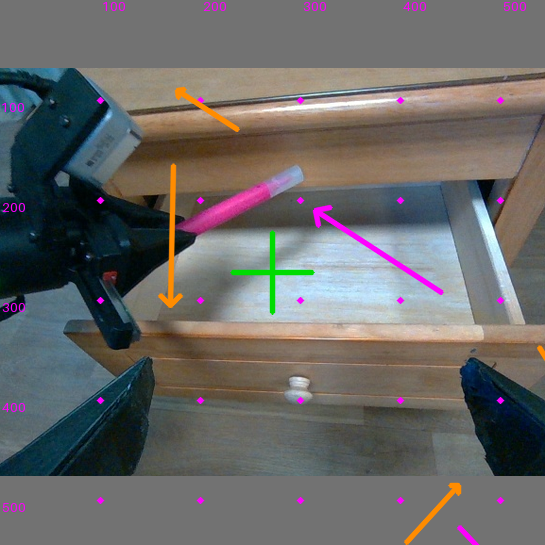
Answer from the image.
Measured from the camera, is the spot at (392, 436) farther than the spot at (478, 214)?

Yes

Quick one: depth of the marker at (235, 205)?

31.2 cm

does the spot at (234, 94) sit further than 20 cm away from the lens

Yes

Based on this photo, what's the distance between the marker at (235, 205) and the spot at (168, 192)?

10.5 cm

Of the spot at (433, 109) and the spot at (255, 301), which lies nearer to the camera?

The spot at (433, 109)

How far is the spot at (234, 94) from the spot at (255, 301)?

20.9 cm

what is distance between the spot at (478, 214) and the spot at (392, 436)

39.0 cm

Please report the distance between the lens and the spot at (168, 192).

38.0 cm

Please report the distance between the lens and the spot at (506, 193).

34.1 cm

